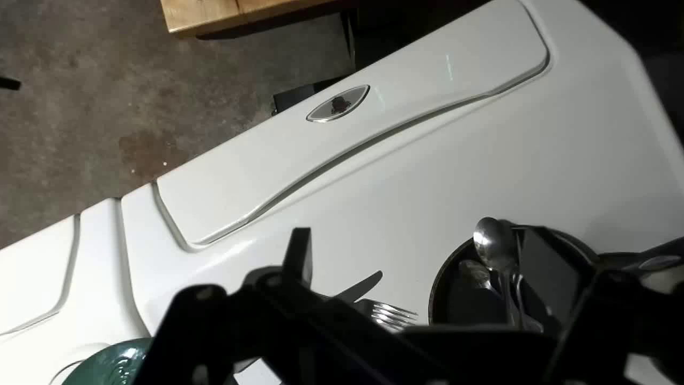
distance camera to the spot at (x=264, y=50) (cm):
140.0
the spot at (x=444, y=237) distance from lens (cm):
47.5
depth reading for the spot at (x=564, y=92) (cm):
46.8
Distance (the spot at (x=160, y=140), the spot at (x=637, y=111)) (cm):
139.6
